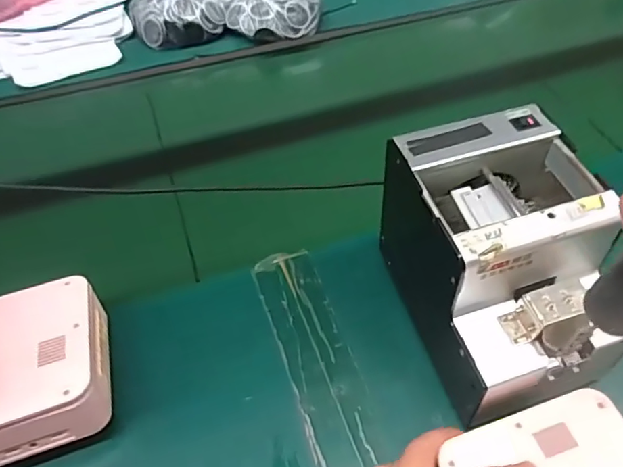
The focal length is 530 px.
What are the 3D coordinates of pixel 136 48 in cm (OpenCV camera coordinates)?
(-24.8, -26.4, 79.0)

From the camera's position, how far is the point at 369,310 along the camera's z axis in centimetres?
46.0

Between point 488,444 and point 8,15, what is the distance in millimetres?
915

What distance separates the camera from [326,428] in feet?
1.311

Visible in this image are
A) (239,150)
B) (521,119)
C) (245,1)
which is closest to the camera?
(521,119)

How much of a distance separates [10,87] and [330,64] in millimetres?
446

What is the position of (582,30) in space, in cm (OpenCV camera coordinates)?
(60.8, -45.8, 114.4)

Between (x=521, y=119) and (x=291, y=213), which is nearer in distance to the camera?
(x=521, y=119)

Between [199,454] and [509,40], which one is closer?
[199,454]

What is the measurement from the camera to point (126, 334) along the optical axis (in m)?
0.466

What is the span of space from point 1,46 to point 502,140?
742mm

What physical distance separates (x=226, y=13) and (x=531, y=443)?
71.3cm

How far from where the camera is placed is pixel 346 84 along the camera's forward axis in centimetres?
87.9

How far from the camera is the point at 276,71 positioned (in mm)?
838

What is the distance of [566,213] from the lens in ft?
1.081

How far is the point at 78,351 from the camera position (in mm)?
394

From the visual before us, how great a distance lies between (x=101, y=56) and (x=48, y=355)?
1.703 feet

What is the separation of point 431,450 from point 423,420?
0.193 ft

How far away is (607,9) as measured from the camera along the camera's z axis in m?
1.115

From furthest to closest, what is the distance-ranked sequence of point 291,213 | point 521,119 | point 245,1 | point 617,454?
point 245,1 → point 291,213 → point 521,119 → point 617,454

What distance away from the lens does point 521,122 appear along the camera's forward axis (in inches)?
15.10

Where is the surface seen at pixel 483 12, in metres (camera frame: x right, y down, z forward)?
(0.307, -0.393, 0.921)
